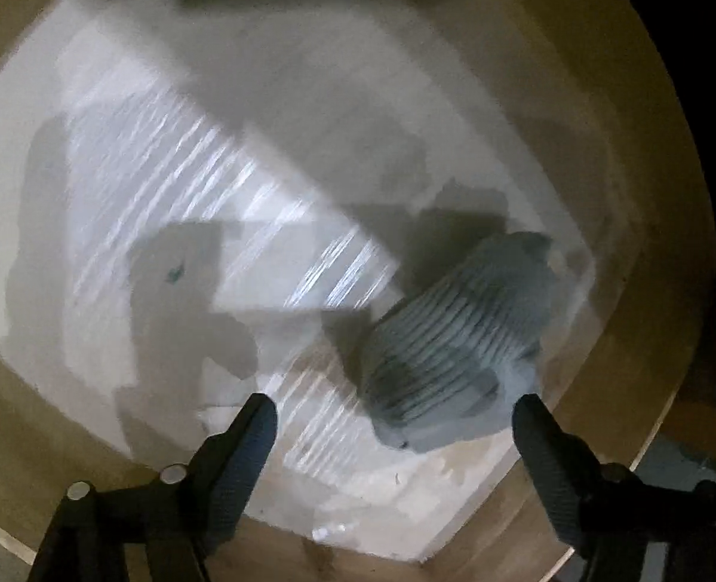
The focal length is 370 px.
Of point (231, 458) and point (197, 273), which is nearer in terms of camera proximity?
point (231, 458)

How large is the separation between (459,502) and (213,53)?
0.29 m

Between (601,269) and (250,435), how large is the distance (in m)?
0.25

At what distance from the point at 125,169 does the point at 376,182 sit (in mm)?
111

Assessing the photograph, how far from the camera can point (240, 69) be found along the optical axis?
131 millimetres

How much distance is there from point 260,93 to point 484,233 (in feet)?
0.43

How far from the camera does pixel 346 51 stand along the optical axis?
14.3cm

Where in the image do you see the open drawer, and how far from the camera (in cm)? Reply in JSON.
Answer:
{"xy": [625, 349], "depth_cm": 20.5}

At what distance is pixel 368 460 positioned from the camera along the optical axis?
0.608 feet

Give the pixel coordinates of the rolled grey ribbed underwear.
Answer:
(451, 338)

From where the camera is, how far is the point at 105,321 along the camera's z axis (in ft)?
0.43

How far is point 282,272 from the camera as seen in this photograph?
154 millimetres

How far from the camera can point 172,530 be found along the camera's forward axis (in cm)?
5.7

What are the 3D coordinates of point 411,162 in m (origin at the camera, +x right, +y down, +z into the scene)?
(0.024, -0.060, 0.164)

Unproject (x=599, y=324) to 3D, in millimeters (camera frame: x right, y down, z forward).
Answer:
(178, 24, 230)

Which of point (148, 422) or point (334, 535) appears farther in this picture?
point (334, 535)

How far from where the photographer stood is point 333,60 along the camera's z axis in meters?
0.14

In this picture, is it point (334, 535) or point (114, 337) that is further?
point (334, 535)

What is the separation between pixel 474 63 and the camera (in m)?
0.16
